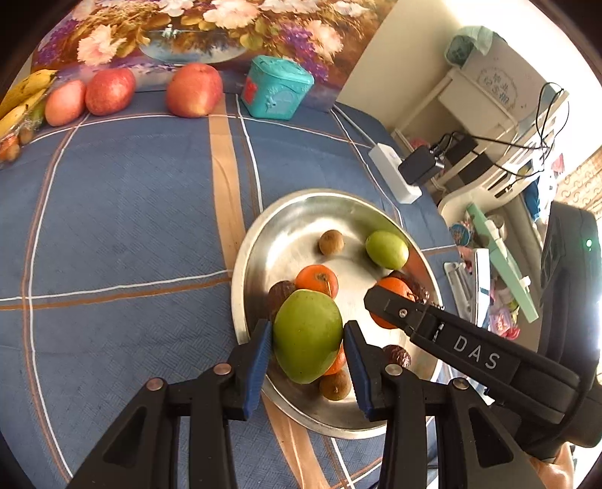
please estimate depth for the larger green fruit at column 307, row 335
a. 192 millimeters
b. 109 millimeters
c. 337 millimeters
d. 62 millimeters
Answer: b.
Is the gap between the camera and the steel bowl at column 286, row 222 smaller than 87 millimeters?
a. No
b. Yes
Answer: a.
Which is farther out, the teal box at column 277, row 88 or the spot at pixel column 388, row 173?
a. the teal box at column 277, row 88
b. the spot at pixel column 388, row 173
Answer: b.
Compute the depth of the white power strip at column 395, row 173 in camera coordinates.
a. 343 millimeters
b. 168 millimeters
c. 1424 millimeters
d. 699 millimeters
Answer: a.
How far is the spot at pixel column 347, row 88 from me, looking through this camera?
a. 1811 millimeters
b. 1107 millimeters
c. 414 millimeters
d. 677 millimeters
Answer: c.
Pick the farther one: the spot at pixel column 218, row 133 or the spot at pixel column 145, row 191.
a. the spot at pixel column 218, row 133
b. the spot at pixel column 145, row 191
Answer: a.
